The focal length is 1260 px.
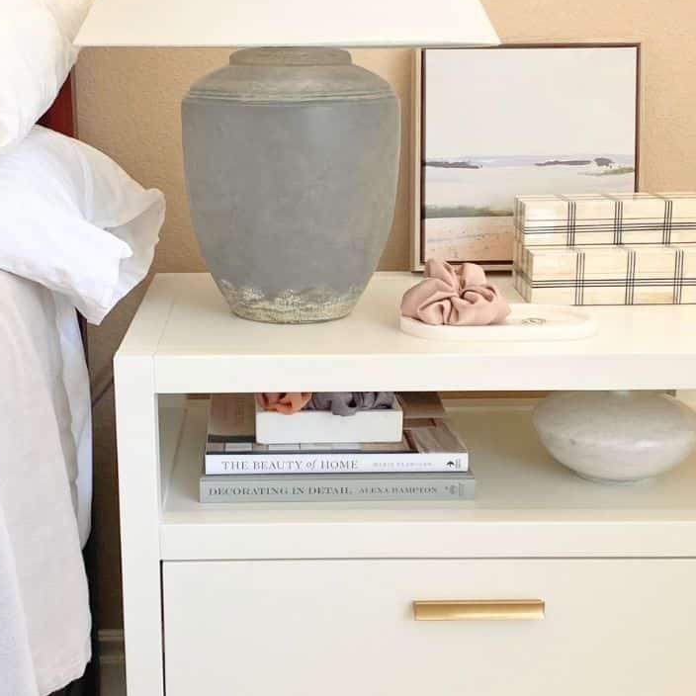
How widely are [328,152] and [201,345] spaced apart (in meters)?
0.23

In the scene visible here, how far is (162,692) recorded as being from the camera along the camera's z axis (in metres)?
1.22

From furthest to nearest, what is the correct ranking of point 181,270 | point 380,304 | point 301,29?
point 181,270, point 380,304, point 301,29

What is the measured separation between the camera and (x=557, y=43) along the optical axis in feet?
5.23

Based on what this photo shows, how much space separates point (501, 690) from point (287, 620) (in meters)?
0.22

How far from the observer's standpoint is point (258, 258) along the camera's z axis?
1.26 m

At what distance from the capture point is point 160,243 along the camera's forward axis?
5.44 ft

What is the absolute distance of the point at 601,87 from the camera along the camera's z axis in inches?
62.6

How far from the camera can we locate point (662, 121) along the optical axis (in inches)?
64.9

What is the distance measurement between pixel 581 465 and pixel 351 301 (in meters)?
0.29

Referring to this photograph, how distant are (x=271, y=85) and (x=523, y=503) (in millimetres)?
481

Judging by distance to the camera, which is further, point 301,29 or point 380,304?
point 380,304

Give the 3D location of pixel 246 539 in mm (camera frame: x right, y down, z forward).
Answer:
(-97, 182, 1190)

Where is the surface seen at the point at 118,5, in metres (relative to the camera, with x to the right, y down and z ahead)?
(-0.21, -0.32, 1.16)

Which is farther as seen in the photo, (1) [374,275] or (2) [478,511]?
(1) [374,275]

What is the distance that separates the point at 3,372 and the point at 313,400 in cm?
34

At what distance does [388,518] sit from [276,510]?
11 cm

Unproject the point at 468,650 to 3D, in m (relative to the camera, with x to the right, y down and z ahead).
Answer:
(0.12, 0.29, 1.23)

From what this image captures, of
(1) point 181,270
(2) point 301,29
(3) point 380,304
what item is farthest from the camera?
(1) point 181,270

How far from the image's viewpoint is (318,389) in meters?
1.16

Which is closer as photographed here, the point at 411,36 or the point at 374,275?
the point at 411,36

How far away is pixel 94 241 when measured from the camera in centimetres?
122

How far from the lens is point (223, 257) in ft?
4.19
